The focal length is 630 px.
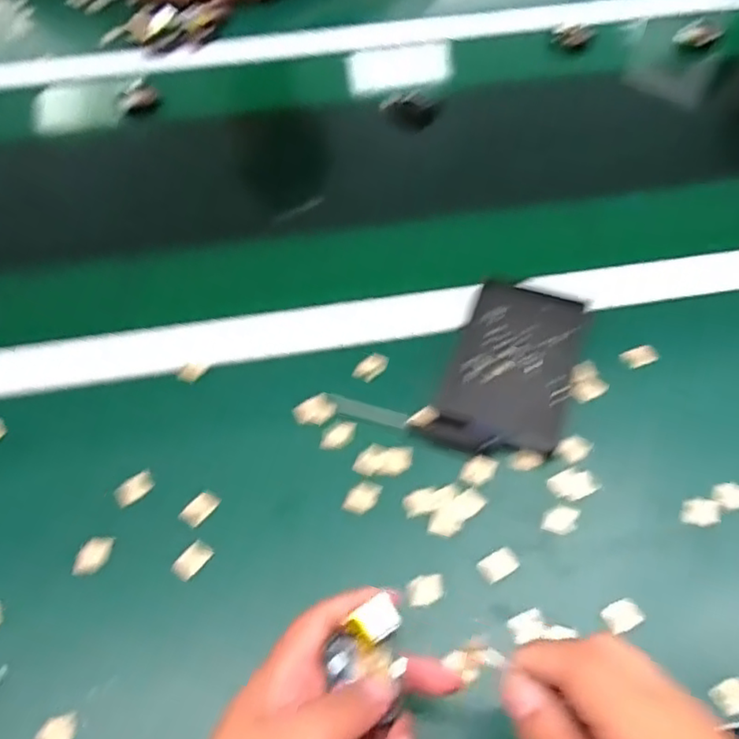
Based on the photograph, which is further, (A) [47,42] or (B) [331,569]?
(A) [47,42]

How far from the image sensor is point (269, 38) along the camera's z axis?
78.7cm

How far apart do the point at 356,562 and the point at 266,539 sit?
0.203 feet

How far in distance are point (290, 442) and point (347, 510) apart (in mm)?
66

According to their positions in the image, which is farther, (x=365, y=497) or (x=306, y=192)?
(x=306, y=192)

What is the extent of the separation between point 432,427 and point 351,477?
69 millimetres

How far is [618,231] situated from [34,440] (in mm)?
548

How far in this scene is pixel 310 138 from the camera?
1.116 meters

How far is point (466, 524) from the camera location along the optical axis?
422 mm

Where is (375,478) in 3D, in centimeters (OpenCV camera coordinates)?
(0.4, 7.7, 44.3)

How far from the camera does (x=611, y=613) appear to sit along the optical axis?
388mm

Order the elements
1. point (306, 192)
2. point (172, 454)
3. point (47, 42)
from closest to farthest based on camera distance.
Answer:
1. point (172, 454)
2. point (47, 42)
3. point (306, 192)

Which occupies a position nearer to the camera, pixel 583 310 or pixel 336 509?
pixel 336 509

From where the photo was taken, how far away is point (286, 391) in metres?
0.483

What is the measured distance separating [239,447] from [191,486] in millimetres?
43

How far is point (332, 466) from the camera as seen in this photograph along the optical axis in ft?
1.476

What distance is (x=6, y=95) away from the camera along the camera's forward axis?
2.522 ft

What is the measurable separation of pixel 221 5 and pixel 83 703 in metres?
0.792

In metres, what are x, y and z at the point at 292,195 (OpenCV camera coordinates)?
(-0.138, -0.313, 1.138)

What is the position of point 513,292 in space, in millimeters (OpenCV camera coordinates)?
(115, -61, 506)

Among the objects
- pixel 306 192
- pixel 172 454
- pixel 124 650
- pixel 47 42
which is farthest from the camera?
pixel 306 192

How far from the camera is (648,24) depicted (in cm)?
76.7

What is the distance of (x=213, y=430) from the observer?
466 mm
